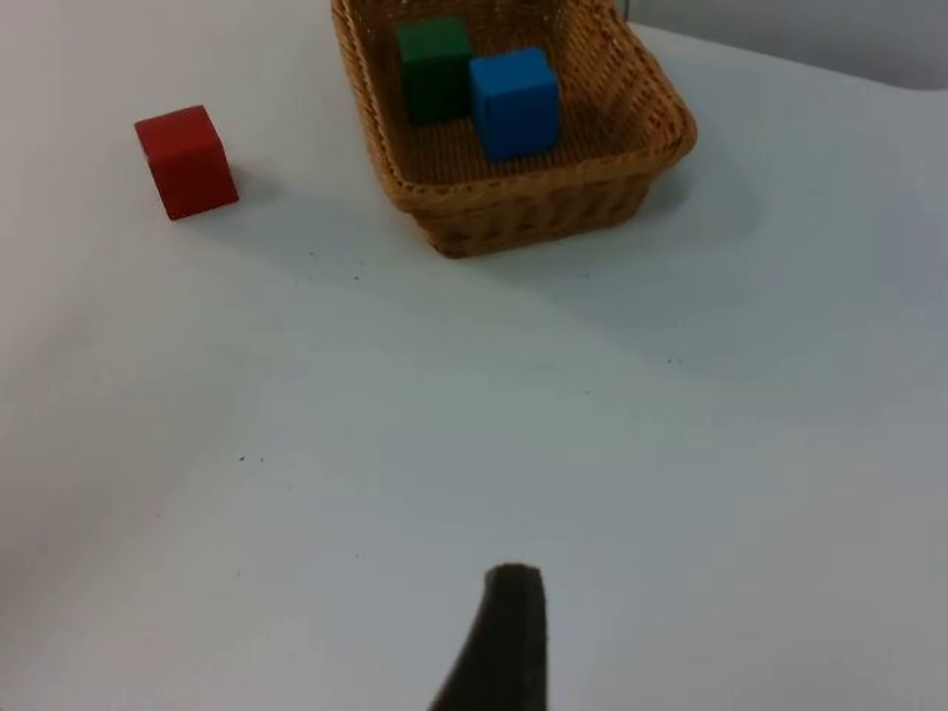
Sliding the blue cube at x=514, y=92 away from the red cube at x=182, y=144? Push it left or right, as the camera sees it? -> Right.
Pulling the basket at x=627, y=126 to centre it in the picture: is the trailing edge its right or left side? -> Right.
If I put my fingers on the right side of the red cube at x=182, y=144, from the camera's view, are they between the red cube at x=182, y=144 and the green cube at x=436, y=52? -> Yes.
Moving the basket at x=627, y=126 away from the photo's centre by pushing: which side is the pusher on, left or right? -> Left.
